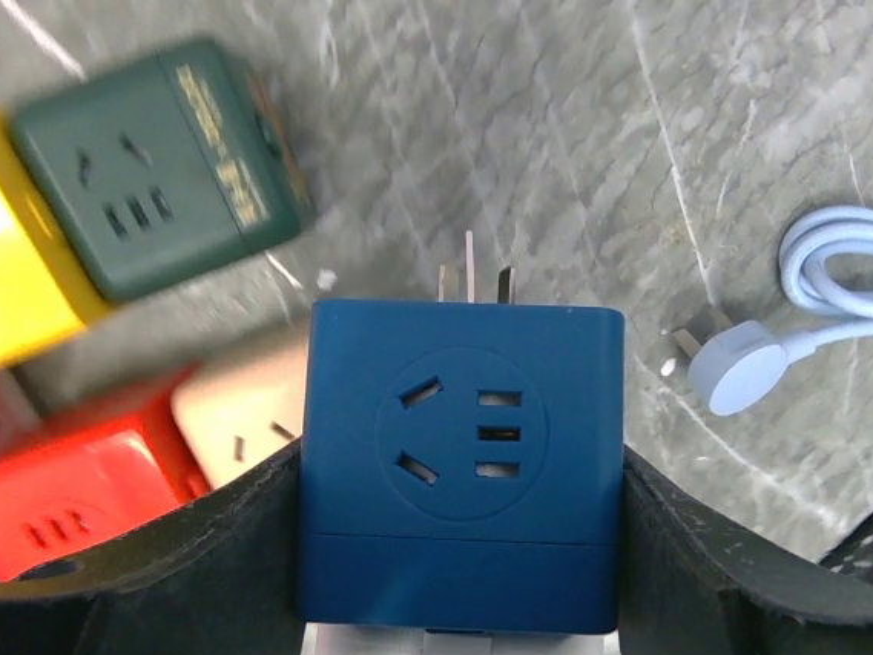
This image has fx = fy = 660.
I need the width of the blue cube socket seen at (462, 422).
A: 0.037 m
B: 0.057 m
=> B
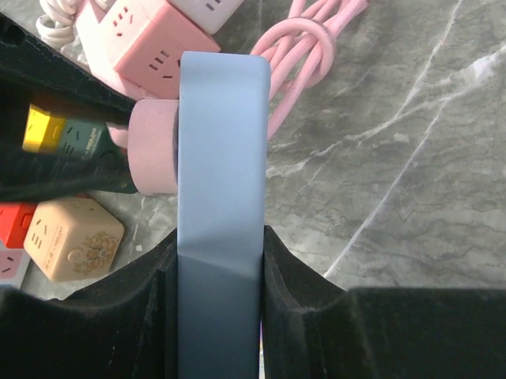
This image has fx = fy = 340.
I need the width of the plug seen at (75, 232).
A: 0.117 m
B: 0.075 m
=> B
